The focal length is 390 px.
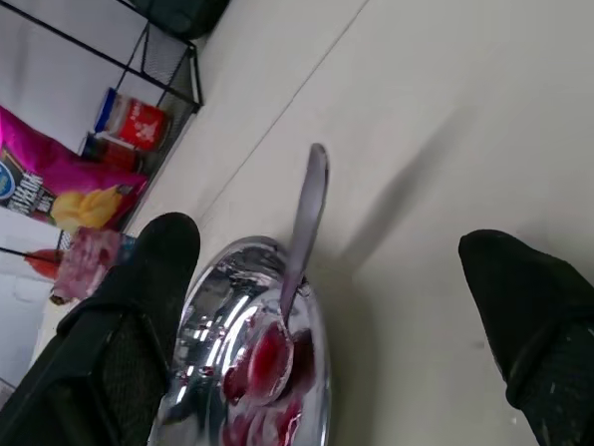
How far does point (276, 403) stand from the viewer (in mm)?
168

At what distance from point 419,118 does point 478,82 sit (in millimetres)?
25

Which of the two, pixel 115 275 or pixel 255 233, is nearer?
pixel 115 275

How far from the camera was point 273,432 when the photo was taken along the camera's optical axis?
0.164 meters

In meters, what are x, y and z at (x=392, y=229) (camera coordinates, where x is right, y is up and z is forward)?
(0.036, -0.002, 0.150)

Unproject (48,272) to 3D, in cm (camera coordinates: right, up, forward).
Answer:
(-42.2, -8.4, 65.0)

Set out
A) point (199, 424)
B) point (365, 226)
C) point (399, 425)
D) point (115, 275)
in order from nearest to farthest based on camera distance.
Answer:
point (115, 275) → point (399, 425) → point (365, 226) → point (199, 424)

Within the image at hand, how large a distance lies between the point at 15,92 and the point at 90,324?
703mm

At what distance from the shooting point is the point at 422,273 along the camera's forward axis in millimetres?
132

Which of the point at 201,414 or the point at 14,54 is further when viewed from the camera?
the point at 14,54

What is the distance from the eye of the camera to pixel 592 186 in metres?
0.104

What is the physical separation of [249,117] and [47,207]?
0.326 m

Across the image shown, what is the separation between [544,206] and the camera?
11.1 cm

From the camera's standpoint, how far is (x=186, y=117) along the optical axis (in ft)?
1.481

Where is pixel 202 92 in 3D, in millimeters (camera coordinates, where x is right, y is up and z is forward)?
(-109, 152, 448)

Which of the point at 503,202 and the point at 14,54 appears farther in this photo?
the point at 14,54

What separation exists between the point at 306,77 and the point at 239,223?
0.107 metres

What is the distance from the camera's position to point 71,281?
0.272m

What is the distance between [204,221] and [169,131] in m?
0.243

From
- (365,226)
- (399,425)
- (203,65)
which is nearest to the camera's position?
(399,425)

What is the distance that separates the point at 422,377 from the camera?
119mm

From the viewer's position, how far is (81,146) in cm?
54.4

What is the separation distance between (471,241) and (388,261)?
0.054 m
